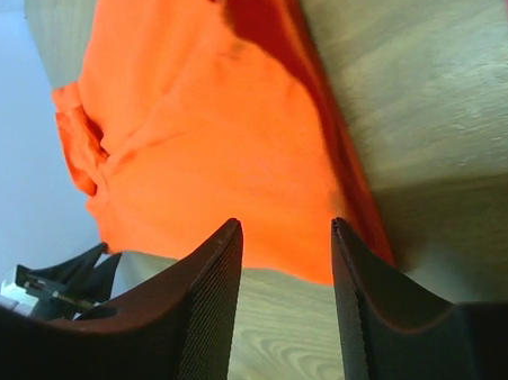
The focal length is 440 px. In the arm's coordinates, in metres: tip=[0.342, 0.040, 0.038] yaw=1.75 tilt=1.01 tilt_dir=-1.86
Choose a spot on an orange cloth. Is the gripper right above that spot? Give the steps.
Orange cloth: pixel (198, 120)
Where the gripper would land: (328, 208)
Gap right in the picture ≈ -0.091 m
Gap up in the picture ≈ 0.007 m
Picture right, in the arm's axes = (cos(yaw), sin(yaw)) = (cos(1.75), sin(1.75)) = (-0.178, 0.984)
Picture up, in the arm's axes = (-sin(yaw), cos(yaw)) = (-0.984, -0.178)
Move = gap right × picture right + gap up × picture up = -0.091 × (-0.178, 0.984) + 0.007 × (-0.984, -0.178) = (0.009, -0.091) m
Target = tip + move = (0.342, 0.040) + (0.009, -0.091) = (0.351, -0.051) m
Length of the move = √(0.009² + (-0.091)²) = 0.091 m
Lined up (within 0.02 m)? 0.091 ≥ 0.02, so no
